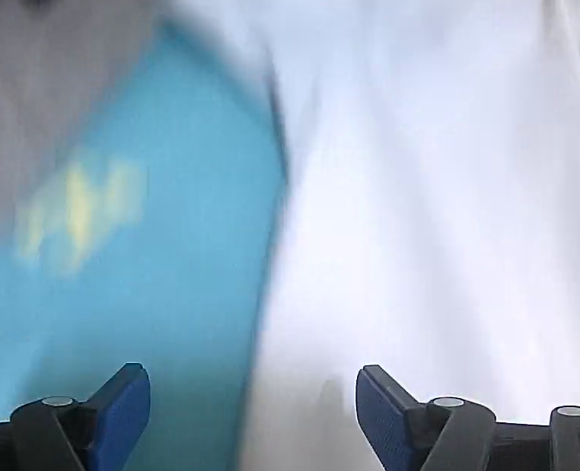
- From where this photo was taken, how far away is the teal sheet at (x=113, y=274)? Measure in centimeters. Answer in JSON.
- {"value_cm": 20.9}
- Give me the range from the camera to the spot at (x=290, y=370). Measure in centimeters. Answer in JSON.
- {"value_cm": 19.6}
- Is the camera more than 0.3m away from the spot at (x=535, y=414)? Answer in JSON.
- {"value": false}
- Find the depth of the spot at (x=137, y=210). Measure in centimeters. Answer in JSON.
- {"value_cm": 22.6}
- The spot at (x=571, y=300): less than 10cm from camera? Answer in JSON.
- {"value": false}
